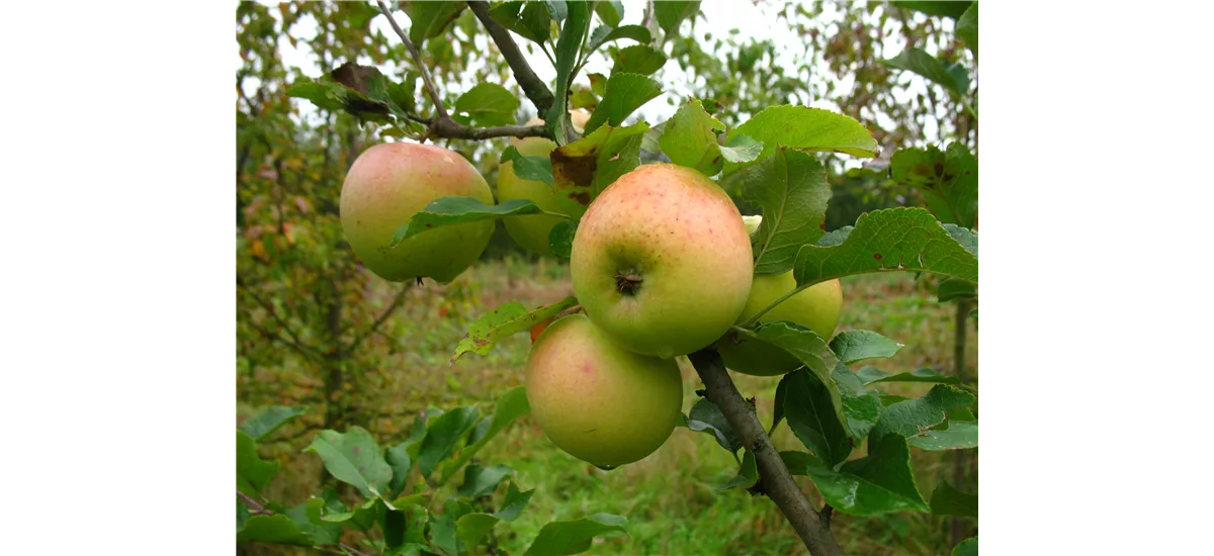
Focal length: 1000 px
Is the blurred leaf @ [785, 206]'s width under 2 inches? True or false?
true
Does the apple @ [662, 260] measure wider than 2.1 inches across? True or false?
true
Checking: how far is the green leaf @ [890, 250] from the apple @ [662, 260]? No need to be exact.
4 inches
